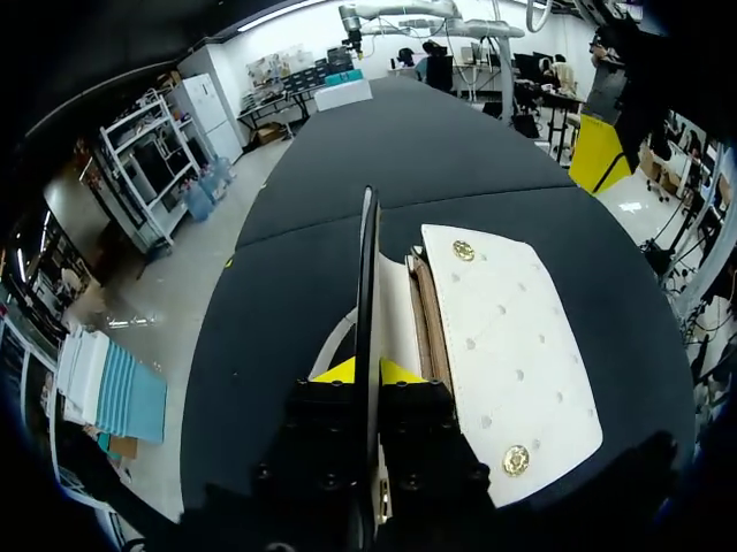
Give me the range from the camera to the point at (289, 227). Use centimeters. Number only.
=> 41.1
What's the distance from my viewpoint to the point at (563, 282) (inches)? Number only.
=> 8.9
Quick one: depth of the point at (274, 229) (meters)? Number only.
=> 0.419
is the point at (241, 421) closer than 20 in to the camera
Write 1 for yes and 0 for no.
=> 1
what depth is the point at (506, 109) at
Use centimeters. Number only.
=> 164.0
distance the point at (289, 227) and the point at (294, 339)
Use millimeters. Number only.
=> 223
